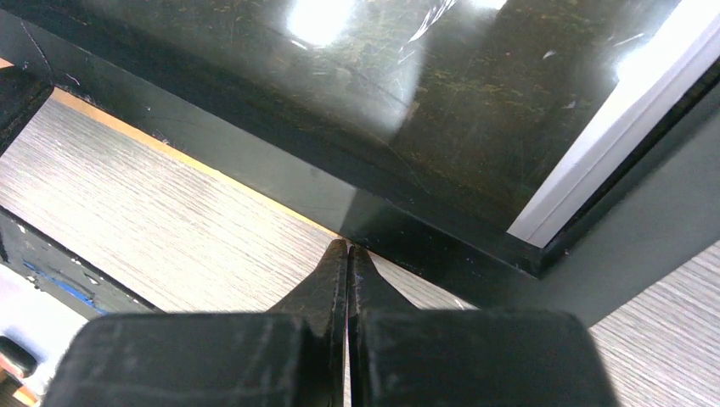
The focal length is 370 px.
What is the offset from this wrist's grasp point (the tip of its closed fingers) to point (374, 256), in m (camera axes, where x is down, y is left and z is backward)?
(0.001, -0.010, 0.007)

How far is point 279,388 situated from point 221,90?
121mm

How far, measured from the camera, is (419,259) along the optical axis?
124 millimetres

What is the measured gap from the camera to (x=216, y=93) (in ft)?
0.423

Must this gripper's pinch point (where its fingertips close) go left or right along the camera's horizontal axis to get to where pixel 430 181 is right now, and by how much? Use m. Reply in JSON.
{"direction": "right", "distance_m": 0.027}

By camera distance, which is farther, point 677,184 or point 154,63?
point 154,63

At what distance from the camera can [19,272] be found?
1.171 feet

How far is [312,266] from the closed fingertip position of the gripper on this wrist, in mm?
29

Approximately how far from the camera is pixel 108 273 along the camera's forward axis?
11.03 inches

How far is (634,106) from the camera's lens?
85 millimetres

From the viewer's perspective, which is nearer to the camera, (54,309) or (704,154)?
(704,154)

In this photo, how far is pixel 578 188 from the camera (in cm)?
10.1

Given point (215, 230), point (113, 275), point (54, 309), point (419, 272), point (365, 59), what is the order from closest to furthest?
1. point (365, 59)
2. point (419, 272)
3. point (215, 230)
4. point (113, 275)
5. point (54, 309)

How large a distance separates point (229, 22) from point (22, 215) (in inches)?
11.19

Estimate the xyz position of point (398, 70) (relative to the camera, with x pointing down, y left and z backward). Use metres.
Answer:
(-0.038, -0.012, -0.102)

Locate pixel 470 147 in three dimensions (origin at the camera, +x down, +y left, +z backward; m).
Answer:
(-0.018, -0.034, -0.107)

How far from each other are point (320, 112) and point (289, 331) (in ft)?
0.313

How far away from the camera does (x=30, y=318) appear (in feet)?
1.492

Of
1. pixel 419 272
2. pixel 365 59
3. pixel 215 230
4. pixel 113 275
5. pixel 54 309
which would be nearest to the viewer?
pixel 365 59

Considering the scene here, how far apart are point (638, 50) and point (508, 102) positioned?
0.028 m

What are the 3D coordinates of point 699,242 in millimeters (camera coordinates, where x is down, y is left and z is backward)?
(8, -84, -89)

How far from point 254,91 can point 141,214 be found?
127mm

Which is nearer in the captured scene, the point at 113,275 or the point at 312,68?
the point at 312,68

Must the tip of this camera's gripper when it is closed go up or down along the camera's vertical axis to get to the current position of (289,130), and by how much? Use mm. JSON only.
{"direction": "up", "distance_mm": 45}

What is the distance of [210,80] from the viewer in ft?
0.428

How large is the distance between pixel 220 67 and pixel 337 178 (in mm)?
57

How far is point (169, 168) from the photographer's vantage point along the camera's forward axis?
0.172 metres
